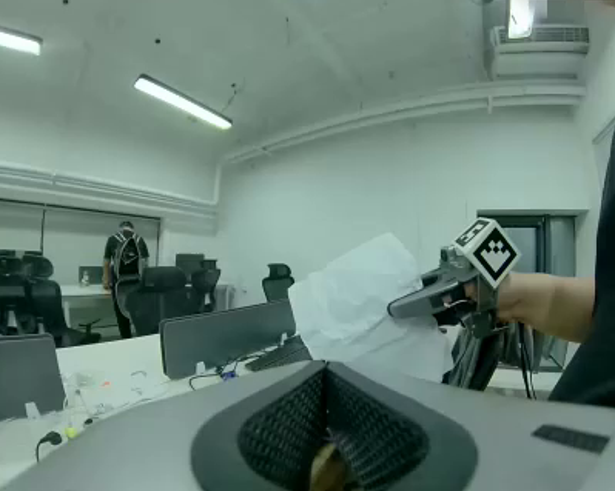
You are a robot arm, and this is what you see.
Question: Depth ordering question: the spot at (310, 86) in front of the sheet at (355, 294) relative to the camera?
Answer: no

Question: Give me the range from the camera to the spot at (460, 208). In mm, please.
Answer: ~2093 mm

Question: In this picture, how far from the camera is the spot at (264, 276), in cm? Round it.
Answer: ~356 cm

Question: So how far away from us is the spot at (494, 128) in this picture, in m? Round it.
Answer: ~1.91 m

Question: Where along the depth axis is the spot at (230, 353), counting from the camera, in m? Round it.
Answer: ~1.04 m

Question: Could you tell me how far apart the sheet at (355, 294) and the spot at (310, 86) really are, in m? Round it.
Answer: ~3.22 m

